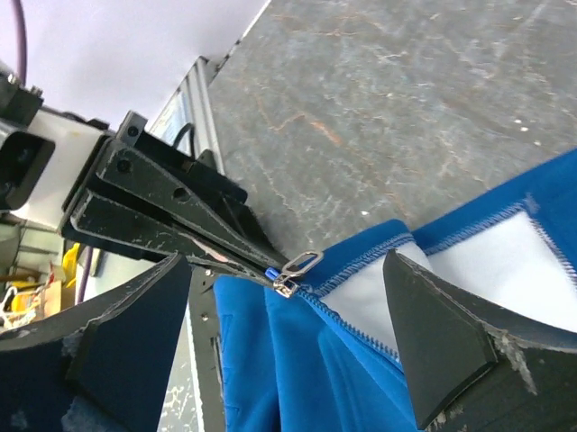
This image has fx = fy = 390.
Query: I need the approach-axis distance from the fingertips to the zipper slider.
Result: The zipper slider is 4.1 cm ahead.
Query: Sideways, where's the zipper slider compared to the fingertips?
Result: 1.3 cm right, roughly.
